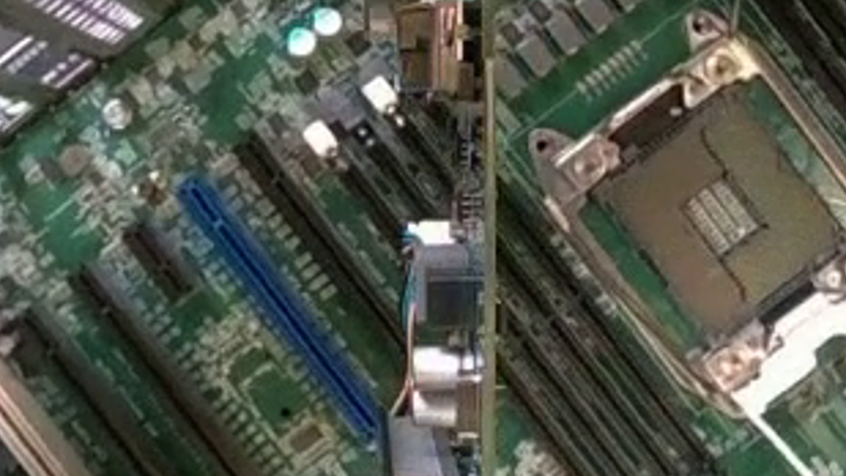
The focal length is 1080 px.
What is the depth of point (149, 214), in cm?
31.7
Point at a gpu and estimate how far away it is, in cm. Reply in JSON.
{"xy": [450, 326], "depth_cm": 14.9}
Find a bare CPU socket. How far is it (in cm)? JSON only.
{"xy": [724, 203], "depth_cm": 30.8}
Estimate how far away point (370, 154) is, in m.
0.307
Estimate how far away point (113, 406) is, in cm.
31.3
